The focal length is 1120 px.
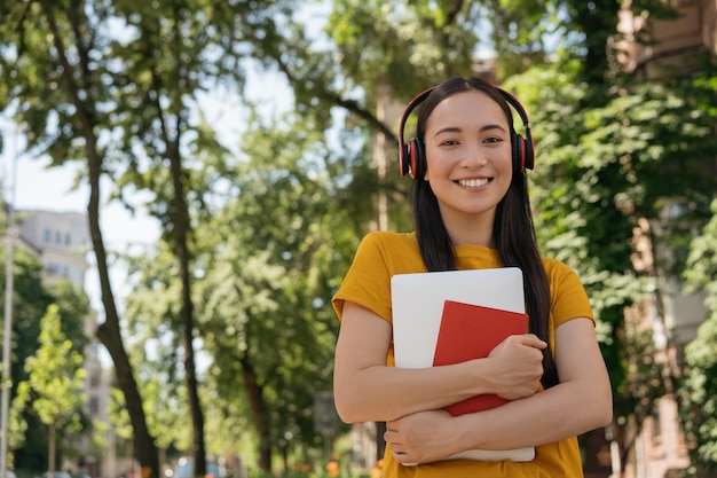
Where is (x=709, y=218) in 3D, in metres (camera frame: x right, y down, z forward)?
(5.24, -0.31, 16.78)

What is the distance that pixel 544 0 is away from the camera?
1845cm

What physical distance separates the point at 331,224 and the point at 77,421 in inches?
1248

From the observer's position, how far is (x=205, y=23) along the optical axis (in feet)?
61.5

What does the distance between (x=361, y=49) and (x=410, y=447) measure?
2068cm

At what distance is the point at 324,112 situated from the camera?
2141 centimetres

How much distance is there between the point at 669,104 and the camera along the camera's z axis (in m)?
16.0

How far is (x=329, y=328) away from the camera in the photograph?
102 feet

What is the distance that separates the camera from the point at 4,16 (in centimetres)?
1689

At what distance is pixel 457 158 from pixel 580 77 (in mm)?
15356

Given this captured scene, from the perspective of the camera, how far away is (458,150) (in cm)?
264

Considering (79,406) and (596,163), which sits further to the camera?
(79,406)

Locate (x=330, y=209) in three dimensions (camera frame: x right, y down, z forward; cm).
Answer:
(-57, -60, 2283)

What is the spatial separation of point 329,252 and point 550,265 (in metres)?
24.8

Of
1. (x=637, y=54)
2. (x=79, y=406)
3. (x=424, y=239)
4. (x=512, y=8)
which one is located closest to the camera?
(x=424, y=239)

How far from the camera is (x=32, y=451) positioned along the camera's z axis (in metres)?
59.4

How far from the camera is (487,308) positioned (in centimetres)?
237

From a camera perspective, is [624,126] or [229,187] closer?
[624,126]

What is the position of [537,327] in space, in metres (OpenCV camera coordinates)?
(0.41, 0.20, 2.56)

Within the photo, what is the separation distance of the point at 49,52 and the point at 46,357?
27.9 metres

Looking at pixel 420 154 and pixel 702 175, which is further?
pixel 702 175

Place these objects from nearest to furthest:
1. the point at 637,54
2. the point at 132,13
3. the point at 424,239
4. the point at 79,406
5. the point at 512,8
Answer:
1. the point at 424,239
2. the point at 132,13
3. the point at 512,8
4. the point at 637,54
5. the point at 79,406

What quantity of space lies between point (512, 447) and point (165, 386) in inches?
1092
